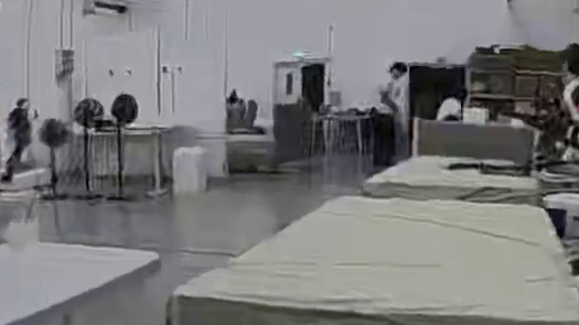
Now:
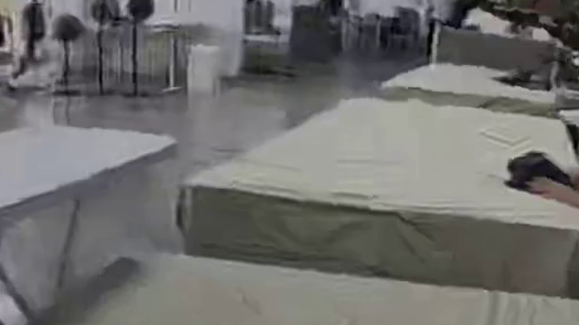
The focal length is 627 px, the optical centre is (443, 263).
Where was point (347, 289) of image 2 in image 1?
out of view
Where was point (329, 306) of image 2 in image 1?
out of view
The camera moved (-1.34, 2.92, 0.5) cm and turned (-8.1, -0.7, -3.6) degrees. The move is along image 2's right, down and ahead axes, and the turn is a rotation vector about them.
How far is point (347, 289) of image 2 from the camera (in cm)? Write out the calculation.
In image 1: out of view, so can't triangulate
Depth by eye: about 110.0 cm
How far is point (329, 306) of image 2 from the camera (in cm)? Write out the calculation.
In image 1: out of view, so can't triangulate
Depth by eye: about 103.0 cm
